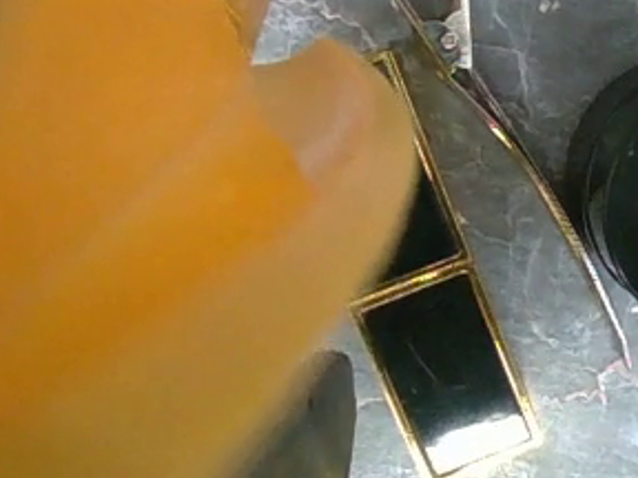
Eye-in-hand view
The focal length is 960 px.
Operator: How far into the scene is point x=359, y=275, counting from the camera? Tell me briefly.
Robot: Depth: 16.2 cm.
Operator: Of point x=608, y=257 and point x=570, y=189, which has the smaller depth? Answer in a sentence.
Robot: Pretty sure it's point x=608, y=257.
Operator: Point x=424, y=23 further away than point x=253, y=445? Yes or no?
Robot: yes
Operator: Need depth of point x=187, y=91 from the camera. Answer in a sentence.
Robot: Point x=187, y=91 sits about 16.2 cm away.
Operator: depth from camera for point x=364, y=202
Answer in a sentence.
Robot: Point x=364, y=202 sits about 16.1 cm away.
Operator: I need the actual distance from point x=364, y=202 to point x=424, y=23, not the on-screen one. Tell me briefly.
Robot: 3.5 cm or so.
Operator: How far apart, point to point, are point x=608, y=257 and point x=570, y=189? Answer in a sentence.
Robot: I get 2.7 cm.
